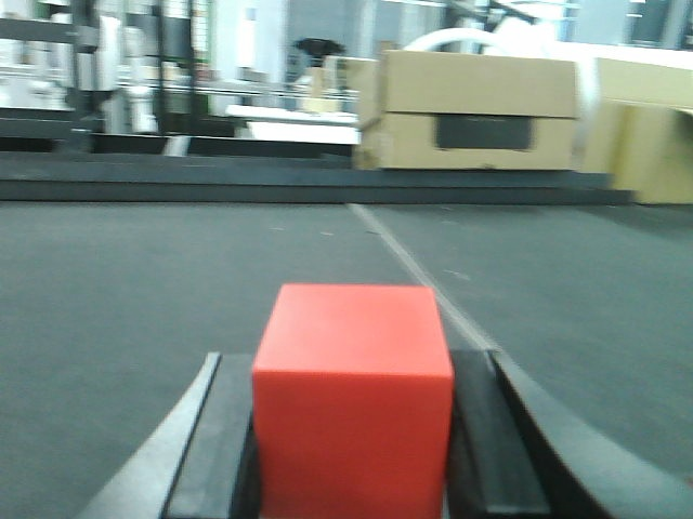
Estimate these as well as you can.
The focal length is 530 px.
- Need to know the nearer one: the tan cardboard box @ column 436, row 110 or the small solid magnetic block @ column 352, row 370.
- The small solid magnetic block.
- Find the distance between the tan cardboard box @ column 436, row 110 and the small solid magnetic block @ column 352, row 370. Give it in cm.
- 114 cm.
